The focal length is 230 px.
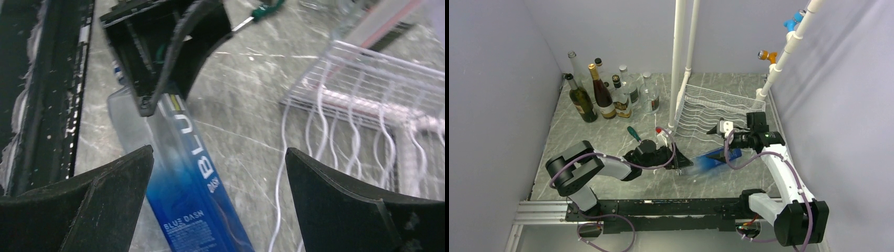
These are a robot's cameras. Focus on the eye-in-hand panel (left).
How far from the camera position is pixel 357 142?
375 millimetres

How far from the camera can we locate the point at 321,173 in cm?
9.8

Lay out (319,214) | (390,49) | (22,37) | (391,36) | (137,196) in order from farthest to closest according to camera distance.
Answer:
(390,49) → (391,36) → (22,37) → (137,196) → (319,214)

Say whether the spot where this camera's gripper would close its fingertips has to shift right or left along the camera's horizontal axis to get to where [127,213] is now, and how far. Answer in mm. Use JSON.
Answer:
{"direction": "left", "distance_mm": 44}

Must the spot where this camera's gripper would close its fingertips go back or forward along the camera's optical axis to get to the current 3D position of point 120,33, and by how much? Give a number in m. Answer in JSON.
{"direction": "forward", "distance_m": 0.038}

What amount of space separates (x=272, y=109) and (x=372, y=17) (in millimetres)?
181

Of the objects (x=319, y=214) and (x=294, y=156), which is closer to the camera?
(x=319, y=214)

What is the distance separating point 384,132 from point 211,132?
0.980 ft

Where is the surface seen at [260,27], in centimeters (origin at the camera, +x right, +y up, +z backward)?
(6.2, 18.0, -41.8)

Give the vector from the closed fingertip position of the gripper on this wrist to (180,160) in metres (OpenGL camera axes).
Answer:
(-0.036, -0.014, -0.058)

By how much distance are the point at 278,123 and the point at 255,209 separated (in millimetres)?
133

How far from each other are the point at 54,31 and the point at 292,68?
1.249 ft

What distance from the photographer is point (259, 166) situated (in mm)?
332

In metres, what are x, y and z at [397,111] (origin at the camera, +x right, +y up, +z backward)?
(0.286, 0.022, -0.377)

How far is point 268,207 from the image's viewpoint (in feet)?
1.034

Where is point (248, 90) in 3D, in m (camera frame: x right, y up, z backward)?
(0.035, 0.056, -0.370)

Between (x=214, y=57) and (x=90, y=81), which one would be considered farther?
(x=214, y=57)

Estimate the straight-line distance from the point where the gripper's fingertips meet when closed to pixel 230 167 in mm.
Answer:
180

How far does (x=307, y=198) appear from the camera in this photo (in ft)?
0.350

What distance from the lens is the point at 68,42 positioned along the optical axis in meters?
0.337

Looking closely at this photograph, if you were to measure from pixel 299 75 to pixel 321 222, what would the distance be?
34.4cm

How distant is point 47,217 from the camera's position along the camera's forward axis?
6.4 cm

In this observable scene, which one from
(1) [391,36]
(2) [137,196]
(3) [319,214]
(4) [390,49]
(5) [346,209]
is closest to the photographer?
(5) [346,209]

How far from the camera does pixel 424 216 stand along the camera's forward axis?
45 mm

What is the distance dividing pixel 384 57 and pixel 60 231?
30.6 cm

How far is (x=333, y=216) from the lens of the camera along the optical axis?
82 mm
